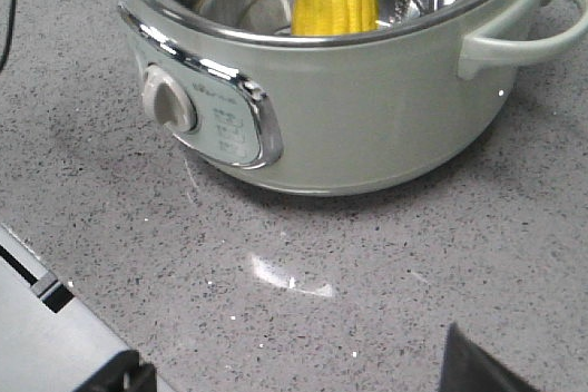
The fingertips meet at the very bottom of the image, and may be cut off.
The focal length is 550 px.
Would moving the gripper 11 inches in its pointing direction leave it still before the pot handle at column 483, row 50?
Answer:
no
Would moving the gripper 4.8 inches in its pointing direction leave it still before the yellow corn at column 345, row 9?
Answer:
yes
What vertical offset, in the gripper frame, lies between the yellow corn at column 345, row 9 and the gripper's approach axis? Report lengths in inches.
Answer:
up by 3 inches
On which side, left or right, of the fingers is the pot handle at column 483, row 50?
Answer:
right
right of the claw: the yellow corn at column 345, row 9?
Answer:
yes
